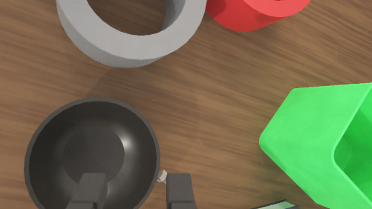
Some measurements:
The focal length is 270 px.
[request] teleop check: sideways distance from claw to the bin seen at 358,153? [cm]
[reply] Right by 23.6 cm
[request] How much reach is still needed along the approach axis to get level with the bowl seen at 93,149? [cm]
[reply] 9.5 cm
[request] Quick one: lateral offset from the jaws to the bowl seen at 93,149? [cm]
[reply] Left by 4.5 cm
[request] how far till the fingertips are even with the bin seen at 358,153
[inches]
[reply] 6.7 in
